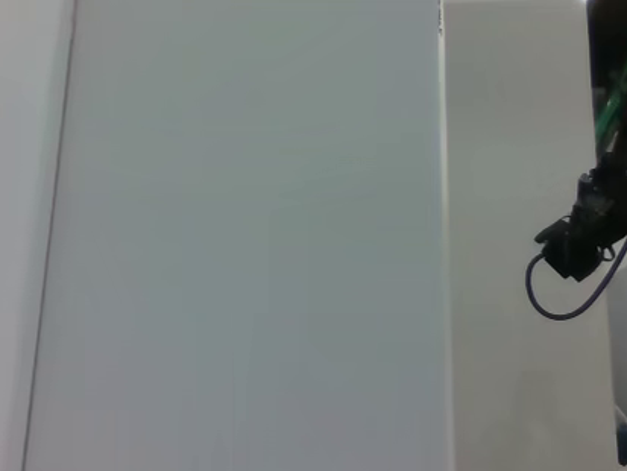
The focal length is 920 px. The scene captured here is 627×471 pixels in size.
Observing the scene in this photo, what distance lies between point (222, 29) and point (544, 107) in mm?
1280

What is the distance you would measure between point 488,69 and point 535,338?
0.610m

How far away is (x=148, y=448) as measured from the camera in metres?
0.857

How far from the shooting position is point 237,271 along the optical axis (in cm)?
88.5

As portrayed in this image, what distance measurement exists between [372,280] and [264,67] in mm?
243

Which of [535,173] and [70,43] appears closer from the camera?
[70,43]

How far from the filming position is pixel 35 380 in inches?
34.80

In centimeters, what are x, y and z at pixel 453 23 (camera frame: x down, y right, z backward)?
(-49.0, 32.2, -214.0)

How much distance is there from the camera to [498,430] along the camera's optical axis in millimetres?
1922

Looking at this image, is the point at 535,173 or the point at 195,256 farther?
the point at 535,173

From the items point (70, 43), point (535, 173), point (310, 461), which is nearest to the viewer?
point (310, 461)

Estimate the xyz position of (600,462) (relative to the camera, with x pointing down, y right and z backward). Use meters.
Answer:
(0.445, 0.561, -1.882)

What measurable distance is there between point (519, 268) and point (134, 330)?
4.160 ft

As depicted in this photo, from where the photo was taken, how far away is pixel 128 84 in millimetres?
940

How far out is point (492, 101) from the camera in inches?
82.17

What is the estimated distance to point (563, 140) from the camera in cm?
204.7

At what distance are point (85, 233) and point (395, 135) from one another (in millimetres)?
320

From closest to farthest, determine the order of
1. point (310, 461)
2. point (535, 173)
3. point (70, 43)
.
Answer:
point (310, 461)
point (70, 43)
point (535, 173)

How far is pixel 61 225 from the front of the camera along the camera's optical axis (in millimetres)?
916

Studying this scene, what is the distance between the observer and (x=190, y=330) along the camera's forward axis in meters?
0.878

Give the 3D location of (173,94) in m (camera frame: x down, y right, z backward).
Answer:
(-0.143, -0.142, -0.932)

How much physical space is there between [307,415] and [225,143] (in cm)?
27.6
